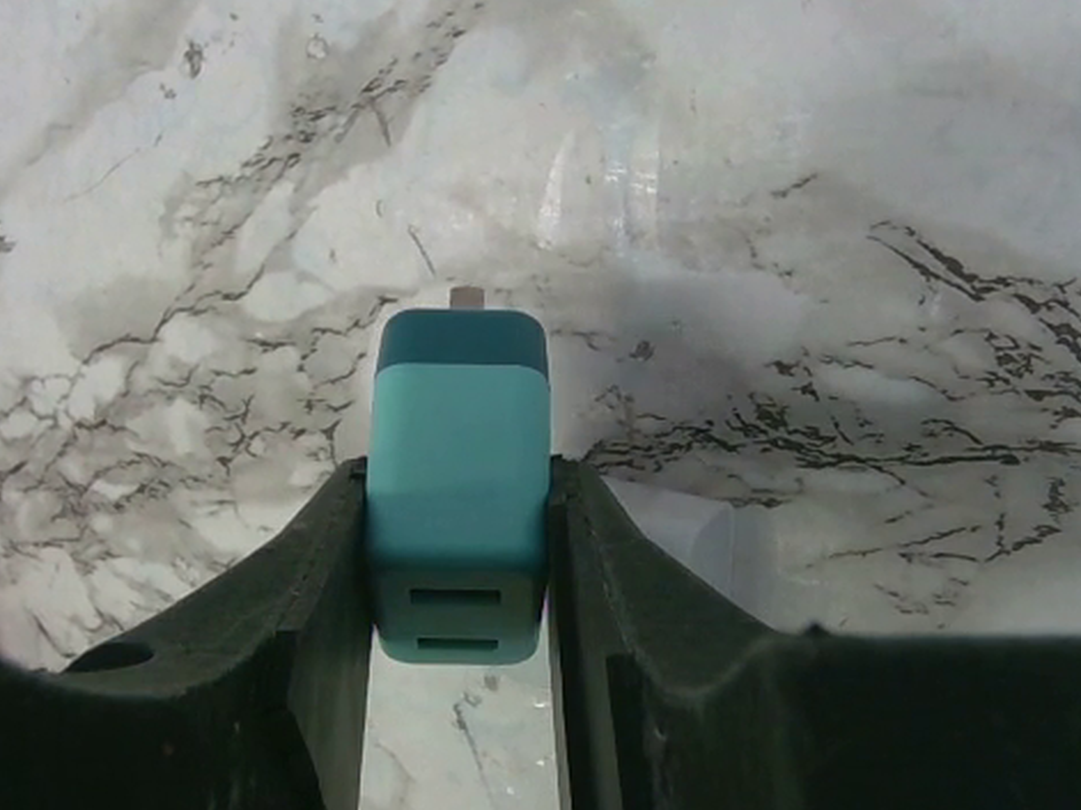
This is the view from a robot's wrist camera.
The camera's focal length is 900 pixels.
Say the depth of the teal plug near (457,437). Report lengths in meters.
It's 0.127 m away.
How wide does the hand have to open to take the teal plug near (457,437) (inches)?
Looks like 1.0 in.
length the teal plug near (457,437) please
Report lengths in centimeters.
Maybe 5.4 cm.
